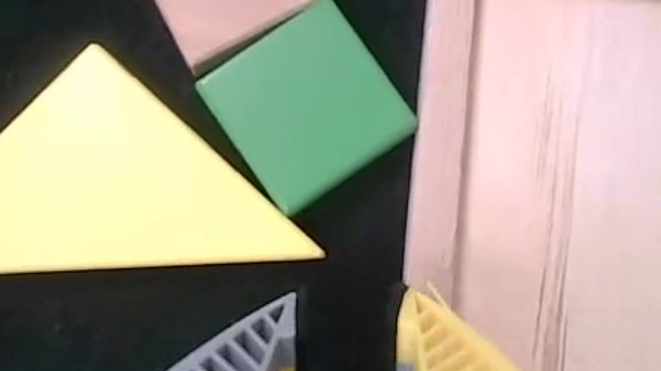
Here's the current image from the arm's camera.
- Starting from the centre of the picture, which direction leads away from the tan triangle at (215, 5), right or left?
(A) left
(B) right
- B
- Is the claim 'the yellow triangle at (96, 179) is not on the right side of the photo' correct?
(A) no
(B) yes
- B
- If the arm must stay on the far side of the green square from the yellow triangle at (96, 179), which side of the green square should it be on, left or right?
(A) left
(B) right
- B
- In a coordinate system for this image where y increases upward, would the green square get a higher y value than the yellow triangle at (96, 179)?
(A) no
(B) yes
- B
